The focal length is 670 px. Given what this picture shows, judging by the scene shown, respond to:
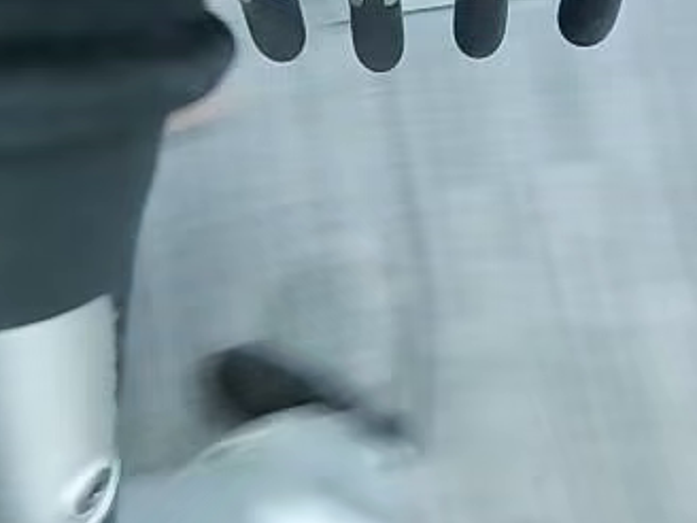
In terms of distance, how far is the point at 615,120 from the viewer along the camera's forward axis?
2.188ft

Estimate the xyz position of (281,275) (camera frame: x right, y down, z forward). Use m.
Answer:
(-0.061, 0.011, 0.611)

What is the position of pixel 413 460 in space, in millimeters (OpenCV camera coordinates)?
(57, 174, 614)

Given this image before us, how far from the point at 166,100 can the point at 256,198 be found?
55.4 centimetres

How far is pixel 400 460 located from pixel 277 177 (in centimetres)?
27.6

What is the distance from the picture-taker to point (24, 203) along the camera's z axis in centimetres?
6.0

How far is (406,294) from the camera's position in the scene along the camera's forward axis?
624 mm

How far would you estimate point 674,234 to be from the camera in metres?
0.67

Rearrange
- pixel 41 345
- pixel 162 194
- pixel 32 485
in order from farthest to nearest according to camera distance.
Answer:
1. pixel 162 194
2. pixel 32 485
3. pixel 41 345

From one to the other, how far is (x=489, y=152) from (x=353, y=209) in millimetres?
147

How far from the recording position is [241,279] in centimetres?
60.6

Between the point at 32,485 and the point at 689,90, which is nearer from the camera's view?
the point at 32,485

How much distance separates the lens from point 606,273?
0.65 metres

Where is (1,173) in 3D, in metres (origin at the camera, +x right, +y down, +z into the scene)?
(-0.028, -0.007, 0.053)

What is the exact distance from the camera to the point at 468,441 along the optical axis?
622mm

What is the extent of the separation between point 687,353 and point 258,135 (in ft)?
1.51

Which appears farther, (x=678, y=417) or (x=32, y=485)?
(x=678, y=417)

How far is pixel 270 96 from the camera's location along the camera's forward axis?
24.41 inches

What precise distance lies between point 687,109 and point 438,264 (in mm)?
313

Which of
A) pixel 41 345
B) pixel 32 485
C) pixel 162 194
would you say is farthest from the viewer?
pixel 162 194

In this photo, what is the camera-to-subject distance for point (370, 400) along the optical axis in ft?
2.01

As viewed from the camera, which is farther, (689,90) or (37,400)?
(689,90)

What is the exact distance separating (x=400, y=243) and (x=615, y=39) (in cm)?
31.4
